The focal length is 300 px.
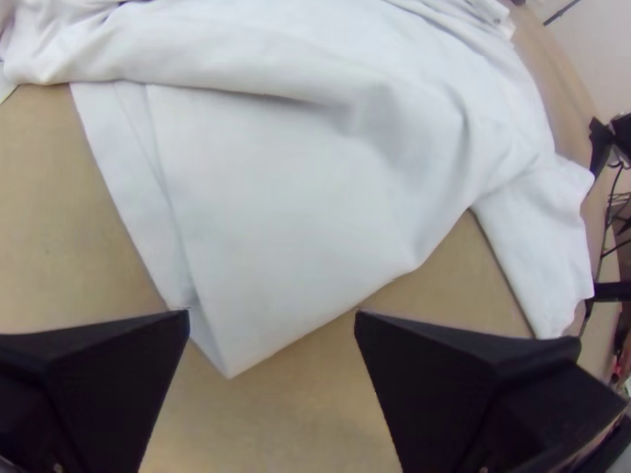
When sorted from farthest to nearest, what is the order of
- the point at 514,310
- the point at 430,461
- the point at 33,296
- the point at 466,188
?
the point at 514,310 > the point at 466,188 > the point at 33,296 > the point at 430,461

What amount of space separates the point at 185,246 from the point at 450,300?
181 mm

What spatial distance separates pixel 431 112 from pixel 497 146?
0.064 meters

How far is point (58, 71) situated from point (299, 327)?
22.5 centimetres

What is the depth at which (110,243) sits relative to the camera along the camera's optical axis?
137 millimetres

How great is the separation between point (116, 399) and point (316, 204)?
0.468 feet

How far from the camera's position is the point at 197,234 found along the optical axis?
15.3cm

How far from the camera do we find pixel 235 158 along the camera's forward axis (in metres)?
0.166

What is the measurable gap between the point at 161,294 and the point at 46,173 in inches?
4.27

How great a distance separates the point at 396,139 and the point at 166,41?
159mm

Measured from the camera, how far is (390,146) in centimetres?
18.2

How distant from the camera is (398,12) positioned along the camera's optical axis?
0.738 ft

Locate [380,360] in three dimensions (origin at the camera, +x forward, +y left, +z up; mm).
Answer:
(93, -23, -41)

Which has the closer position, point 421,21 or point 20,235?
point 20,235

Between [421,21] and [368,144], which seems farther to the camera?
[421,21]

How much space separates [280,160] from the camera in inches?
6.85

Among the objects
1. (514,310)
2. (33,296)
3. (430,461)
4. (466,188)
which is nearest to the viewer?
(430,461)

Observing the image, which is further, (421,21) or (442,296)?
(421,21)

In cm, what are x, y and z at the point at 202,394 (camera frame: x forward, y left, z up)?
(14.1, 6.0, -8.8)

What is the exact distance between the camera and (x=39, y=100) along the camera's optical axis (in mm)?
126

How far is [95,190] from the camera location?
136mm

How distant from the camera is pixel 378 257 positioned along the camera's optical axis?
177mm

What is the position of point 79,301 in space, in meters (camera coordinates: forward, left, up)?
(0.126, 0.128, -0.036)
